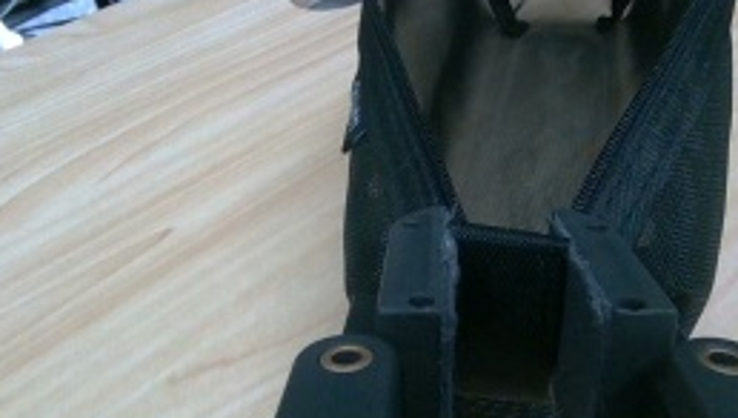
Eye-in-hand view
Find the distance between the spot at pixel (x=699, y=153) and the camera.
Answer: 13 centimeters, roughly.
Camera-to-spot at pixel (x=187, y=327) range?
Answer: About 19 centimeters from the camera.
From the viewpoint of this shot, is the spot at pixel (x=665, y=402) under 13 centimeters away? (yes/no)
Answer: Yes.
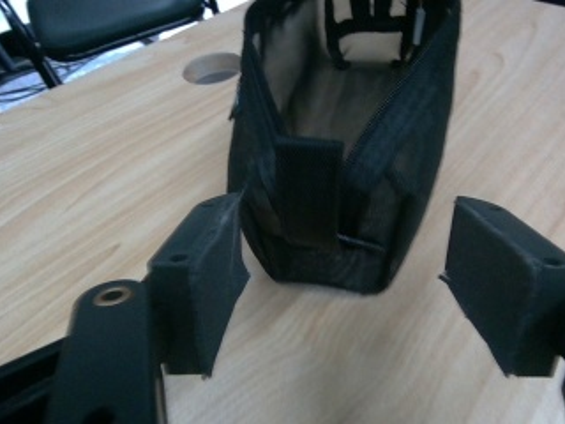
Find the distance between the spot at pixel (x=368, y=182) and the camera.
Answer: 12 centimeters, roughly.
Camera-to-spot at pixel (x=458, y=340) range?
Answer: About 14 centimeters from the camera.
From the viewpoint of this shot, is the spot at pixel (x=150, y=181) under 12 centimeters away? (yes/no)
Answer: No.
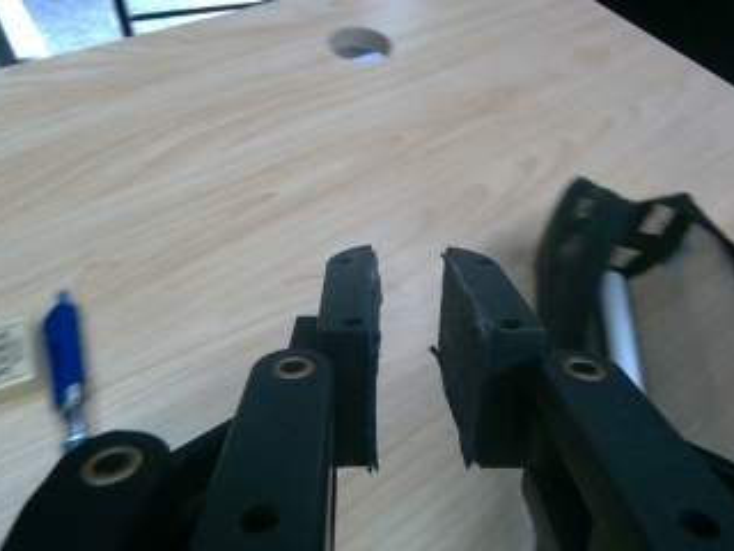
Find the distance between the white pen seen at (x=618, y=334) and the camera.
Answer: 25 centimeters, roughly.
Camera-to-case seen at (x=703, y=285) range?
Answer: About 29 centimeters from the camera.
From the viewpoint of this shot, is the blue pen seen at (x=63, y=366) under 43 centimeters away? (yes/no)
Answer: Yes.
